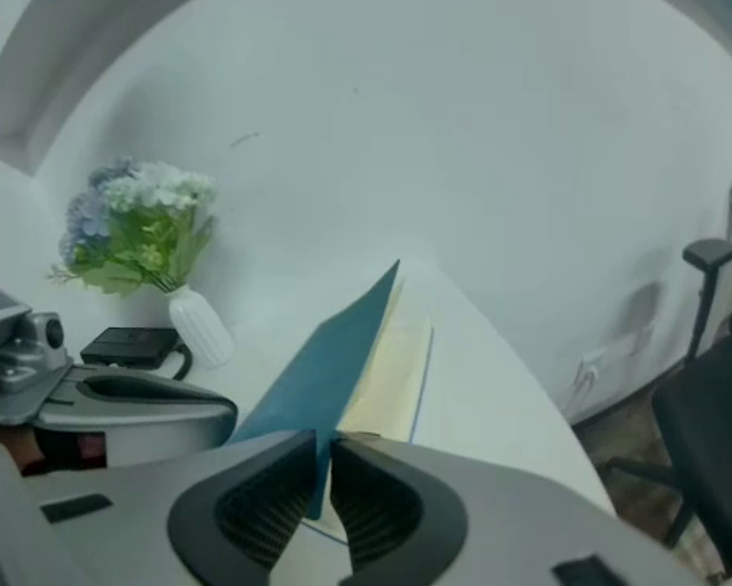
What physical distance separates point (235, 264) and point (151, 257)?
177 millimetres

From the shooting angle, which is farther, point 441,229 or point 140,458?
point 441,229

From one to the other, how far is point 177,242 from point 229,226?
5.13 inches

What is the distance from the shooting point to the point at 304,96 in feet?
0.881

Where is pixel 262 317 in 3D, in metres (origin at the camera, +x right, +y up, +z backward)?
(-0.187, -0.043, -0.401)

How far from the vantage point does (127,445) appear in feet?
0.186

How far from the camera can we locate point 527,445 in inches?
4.83

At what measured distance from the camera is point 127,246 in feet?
0.602

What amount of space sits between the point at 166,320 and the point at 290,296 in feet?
0.961

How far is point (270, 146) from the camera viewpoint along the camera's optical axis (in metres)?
0.292

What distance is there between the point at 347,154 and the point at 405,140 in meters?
0.082

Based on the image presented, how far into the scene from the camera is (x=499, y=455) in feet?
0.407

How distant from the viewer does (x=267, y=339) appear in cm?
34.8

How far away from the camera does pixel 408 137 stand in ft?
0.997

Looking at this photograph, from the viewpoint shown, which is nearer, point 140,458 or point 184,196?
point 140,458

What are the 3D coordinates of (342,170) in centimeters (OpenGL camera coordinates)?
(-2.9, 17.4, -31.6)

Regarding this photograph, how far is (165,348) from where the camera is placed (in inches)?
13.68

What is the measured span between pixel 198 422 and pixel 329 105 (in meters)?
0.375

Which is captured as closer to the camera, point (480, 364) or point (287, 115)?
point (480, 364)

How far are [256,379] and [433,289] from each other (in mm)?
267

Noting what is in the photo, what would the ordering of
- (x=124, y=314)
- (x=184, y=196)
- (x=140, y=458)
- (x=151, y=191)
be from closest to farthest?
(x=140, y=458)
(x=151, y=191)
(x=184, y=196)
(x=124, y=314)

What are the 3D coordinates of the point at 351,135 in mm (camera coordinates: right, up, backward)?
(-13, 217, -298)

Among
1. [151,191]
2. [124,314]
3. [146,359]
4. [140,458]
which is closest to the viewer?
[140,458]
